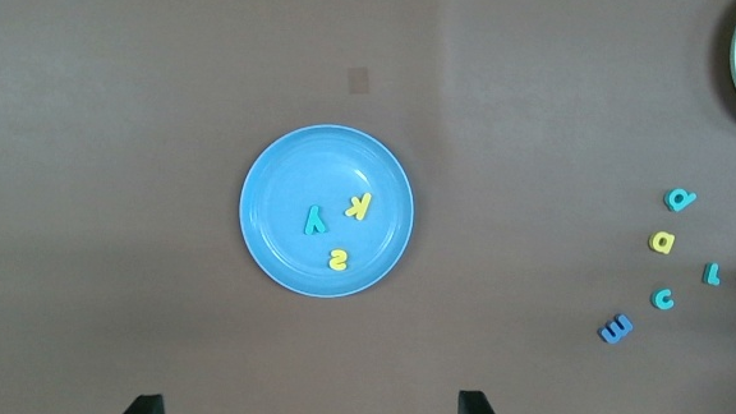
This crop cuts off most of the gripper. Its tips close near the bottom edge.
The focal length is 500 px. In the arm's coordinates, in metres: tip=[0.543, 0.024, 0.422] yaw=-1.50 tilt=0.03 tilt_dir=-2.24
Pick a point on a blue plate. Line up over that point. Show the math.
Blue plate: pixel (322, 242)
Going straight down, the gripper lands at: (327, 228)
Error right in the picture ≈ -0.007 m
Error up in the picture ≈ -0.017 m
Picture right, in the arm's axes = (cos(yaw), sin(yaw)) = (cos(-1.50), sin(-1.50)) = (0.071, -0.997)
Picture up, in the arm's axes = (-sin(yaw), cos(yaw)) = (0.997, 0.071)
Move = error right × picture right + error up × picture up = -0.007 × (0.071, -0.997) + (-0.017) × (0.997, 0.071) = (-0.017, 0.006) m
Target = tip + move = (0.543, 0.024) + (-0.017, 0.006) = (0.526, 0.030) m
Distance to move = √((-0.017)² + 0.006²) = 0.018 m
Lined up already (within 0.02 m)? 0.018 < 0.02, so yes
